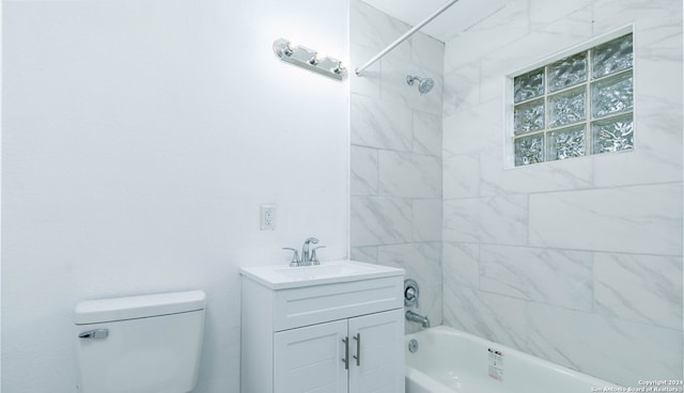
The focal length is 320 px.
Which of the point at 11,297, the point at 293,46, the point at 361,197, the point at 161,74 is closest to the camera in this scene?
the point at 11,297

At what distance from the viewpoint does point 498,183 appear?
1.96 meters

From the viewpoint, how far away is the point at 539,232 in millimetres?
1750

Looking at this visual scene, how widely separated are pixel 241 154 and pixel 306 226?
19.9 inches

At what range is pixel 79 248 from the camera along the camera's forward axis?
1.18 metres

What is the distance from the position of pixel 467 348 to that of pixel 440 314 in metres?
0.28

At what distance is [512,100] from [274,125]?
1.48 meters

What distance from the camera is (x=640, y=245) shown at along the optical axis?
1.39m

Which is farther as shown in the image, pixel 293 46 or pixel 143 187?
pixel 293 46

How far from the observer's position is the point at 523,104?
1.96 metres

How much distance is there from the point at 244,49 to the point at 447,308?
80.6 inches

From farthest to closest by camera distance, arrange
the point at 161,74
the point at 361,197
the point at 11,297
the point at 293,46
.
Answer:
the point at 361,197 > the point at 293,46 > the point at 161,74 > the point at 11,297

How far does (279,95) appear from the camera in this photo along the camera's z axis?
1.65 m

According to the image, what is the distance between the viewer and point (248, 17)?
5.16 ft

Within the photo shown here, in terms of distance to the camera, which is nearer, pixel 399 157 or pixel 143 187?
pixel 143 187

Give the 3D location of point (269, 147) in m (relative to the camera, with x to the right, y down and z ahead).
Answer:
(-0.36, -0.25, 1.62)

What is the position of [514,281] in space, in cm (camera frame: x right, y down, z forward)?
(100, 49, 186)

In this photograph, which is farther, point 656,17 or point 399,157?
point 399,157

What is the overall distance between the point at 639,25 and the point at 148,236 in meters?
2.30

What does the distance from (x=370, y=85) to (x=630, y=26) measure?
1248 mm

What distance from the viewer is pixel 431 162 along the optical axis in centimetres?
224

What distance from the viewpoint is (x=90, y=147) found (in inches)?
47.6

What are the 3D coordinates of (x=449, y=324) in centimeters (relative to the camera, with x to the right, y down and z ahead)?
(75, 89, 222)
